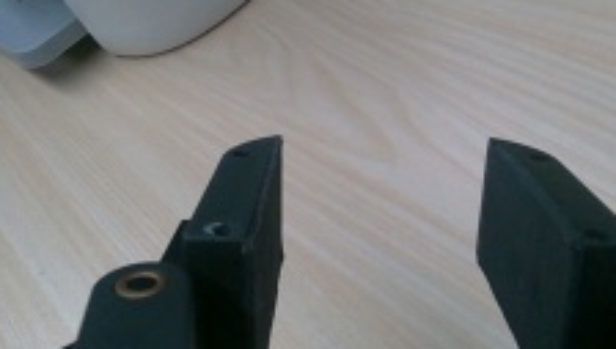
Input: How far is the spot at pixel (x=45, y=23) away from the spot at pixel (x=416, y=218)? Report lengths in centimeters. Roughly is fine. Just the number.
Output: 21
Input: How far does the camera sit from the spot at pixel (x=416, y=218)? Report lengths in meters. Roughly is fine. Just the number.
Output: 0.22
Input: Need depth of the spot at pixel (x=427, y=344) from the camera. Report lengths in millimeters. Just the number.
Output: 193
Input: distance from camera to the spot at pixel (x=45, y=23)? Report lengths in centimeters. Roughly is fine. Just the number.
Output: 30
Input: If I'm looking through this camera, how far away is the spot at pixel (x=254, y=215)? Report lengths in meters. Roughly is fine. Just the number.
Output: 0.08
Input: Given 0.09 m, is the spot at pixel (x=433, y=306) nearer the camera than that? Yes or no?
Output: no
